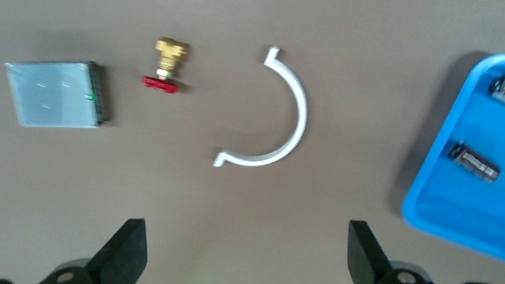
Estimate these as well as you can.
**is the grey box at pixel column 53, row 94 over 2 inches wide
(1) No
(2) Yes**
(2)

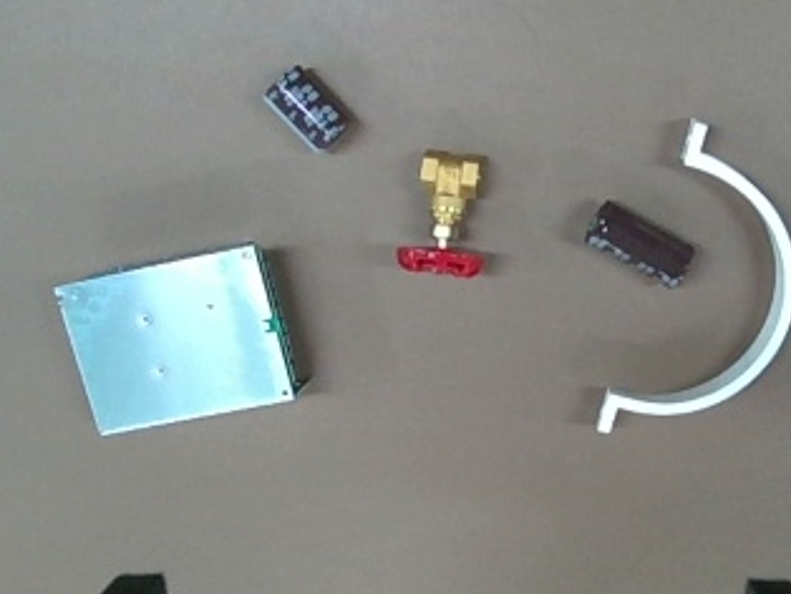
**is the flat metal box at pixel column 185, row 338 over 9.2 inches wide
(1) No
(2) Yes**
(1)

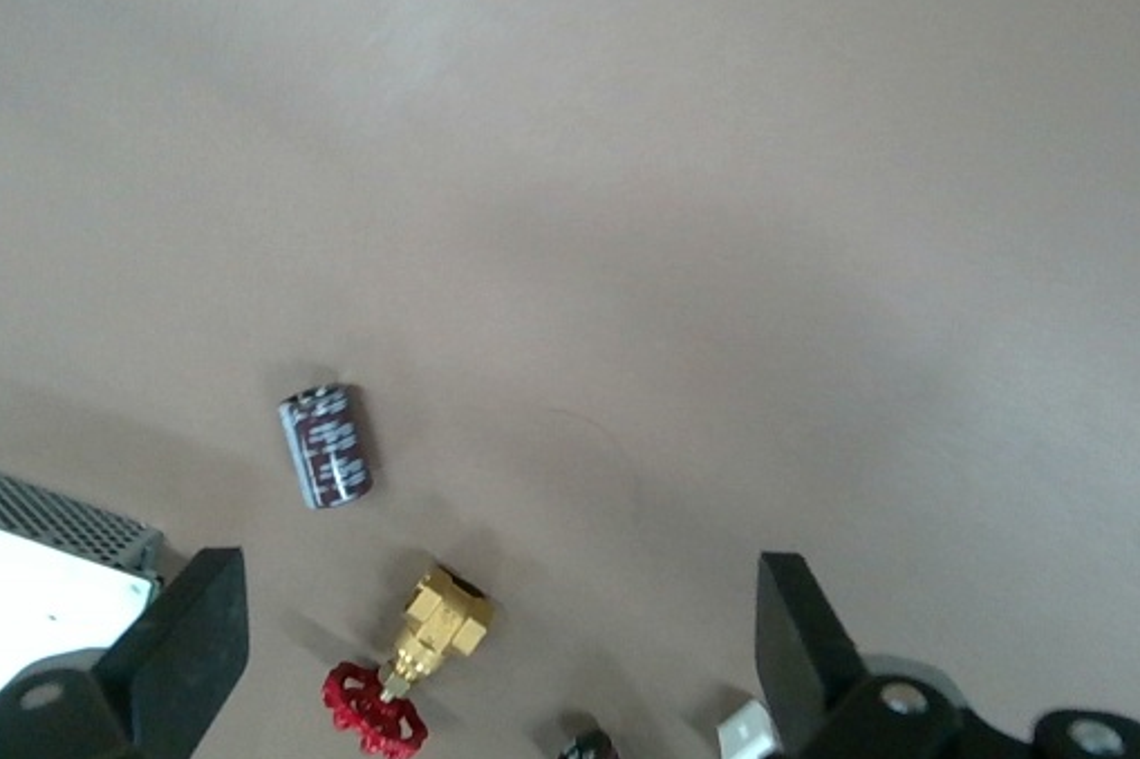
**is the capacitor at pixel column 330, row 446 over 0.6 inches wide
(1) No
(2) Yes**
(2)

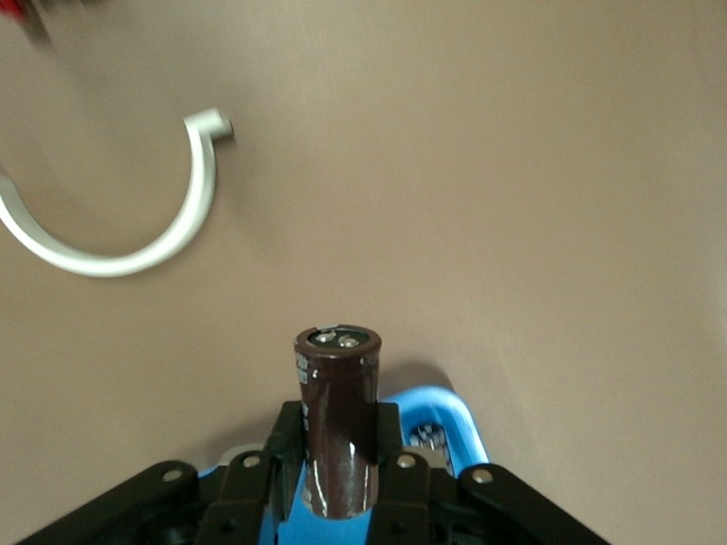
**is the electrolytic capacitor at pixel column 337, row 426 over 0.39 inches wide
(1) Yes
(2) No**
(1)

